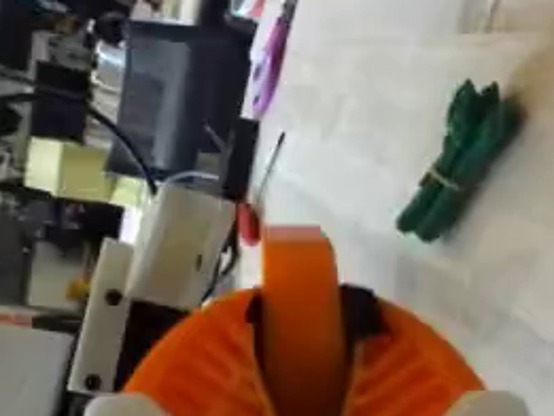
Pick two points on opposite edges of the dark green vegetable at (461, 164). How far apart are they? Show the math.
Actual size ≈ 9.2 cm
Opposite edges: (427, 241), (498, 84)
Apparent size = √((498 − 427)² + (241 − 84)²) = 172 px
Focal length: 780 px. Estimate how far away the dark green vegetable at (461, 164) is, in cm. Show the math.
Depth = focal length × actual size / apparent size = 780 × 9.2 / 172 = 41.7 cm
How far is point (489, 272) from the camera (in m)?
0.403
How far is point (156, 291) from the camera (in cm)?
34.2
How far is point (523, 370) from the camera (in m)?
0.361
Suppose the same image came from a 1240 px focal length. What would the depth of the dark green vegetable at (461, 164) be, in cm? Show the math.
Depth = focal length × actual size / apparent size = 1240 × 9.2 / 172 = 66.3 cm
